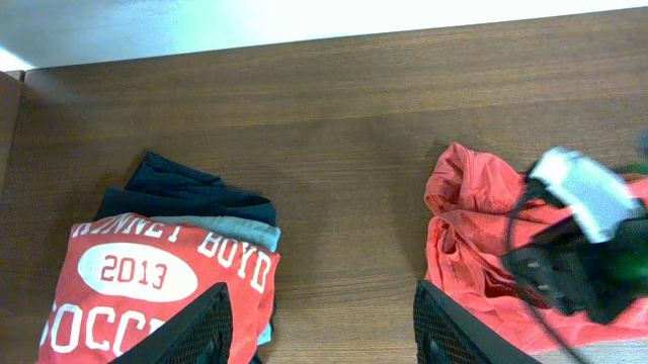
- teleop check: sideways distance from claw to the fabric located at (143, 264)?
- 0.201 metres to the left.
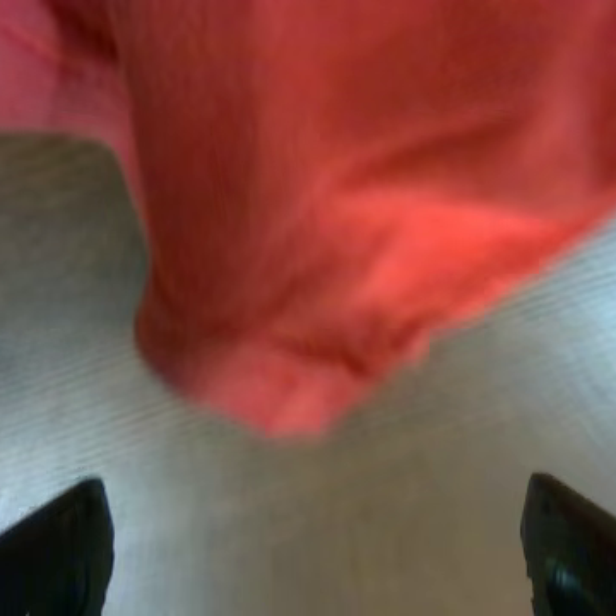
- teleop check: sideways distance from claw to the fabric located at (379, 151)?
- 0.011 metres to the right.
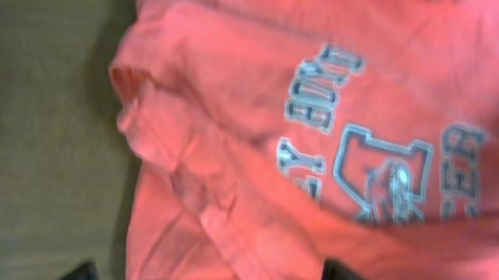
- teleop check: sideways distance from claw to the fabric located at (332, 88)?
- 0.103 metres to the right.
